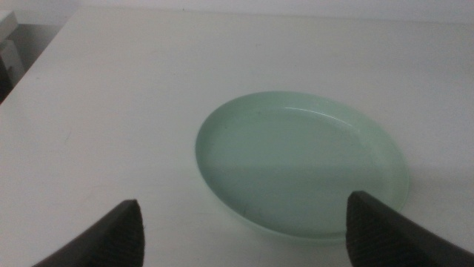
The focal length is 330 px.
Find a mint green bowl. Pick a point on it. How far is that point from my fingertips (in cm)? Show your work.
Where the fingertips would meet: at (251, 215), depth ≈ 11.9 cm
Mint green bowl: at (292, 150), depth ≈ 31.6 cm
Forward = object depth − fingertip depth = 31.6 − 11.9 = 19.7 cm
Right of the fingertips ≈ 4.5 cm
Down from the fingertips ≈ -1.4 cm
Distance = √(forward² + right² + down²) = √(19.7² + 4.5² + (-1.4)²) = 20.3 cm
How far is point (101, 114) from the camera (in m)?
0.345
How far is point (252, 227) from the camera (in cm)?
23.7
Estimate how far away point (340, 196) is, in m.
0.276
